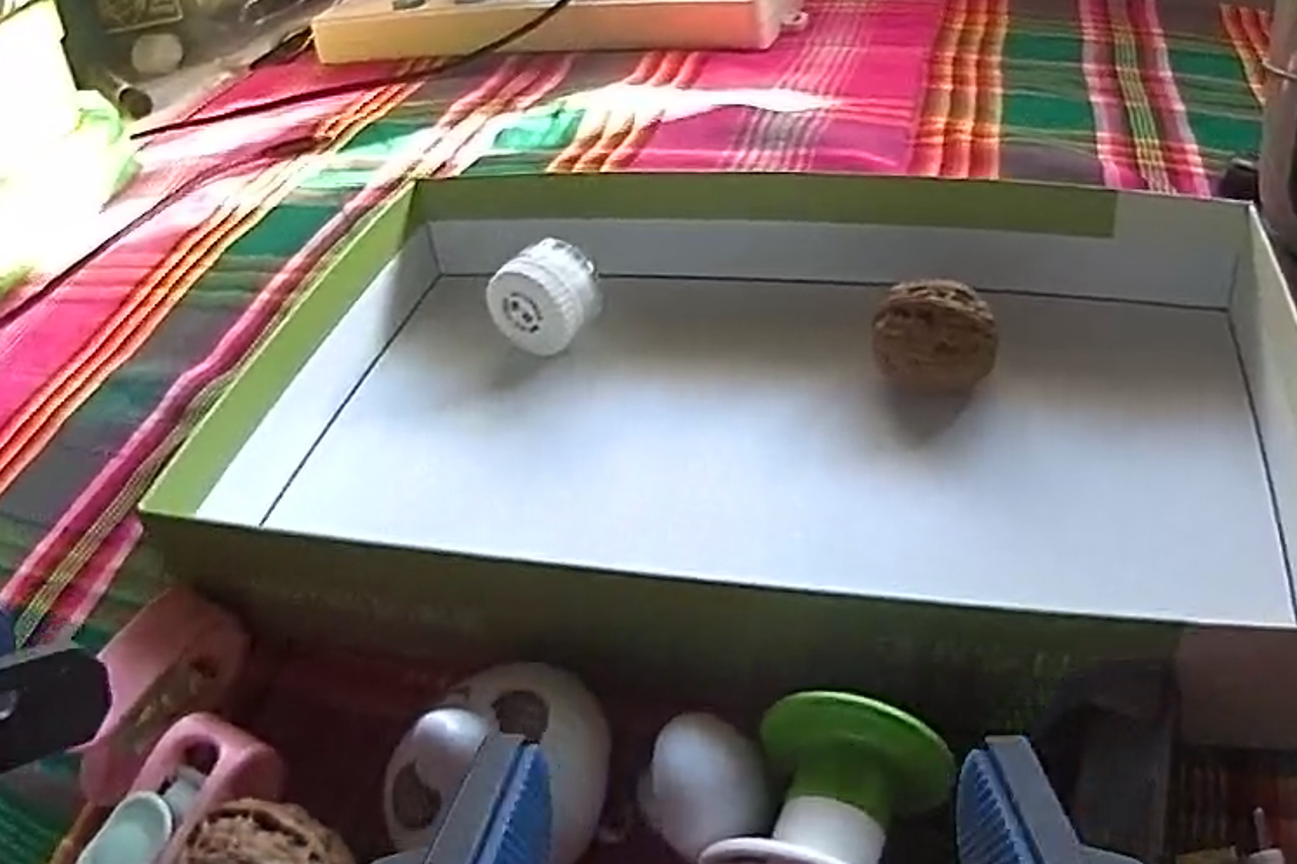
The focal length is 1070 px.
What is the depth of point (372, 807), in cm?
18.8
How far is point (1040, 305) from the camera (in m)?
0.28
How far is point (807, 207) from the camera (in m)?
0.28
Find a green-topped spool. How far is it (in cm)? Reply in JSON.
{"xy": [837, 802], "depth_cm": 15.6}
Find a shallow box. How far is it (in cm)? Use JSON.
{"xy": [757, 618], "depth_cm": 17.6}
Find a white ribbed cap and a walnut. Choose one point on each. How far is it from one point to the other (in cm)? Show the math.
White ribbed cap: at (539, 303), depth: about 26.9 cm
Walnut: at (934, 327), depth: about 24.6 cm
Difference in the image plane: about 9.7 cm
Depth difference = 26.9 - 24.6 = 2.3 cm
Total distance = sqrt(difference in the image plane^2 + depth difference^2) = sqrt(9.7^2 + 2.3^2) = 10.0 cm
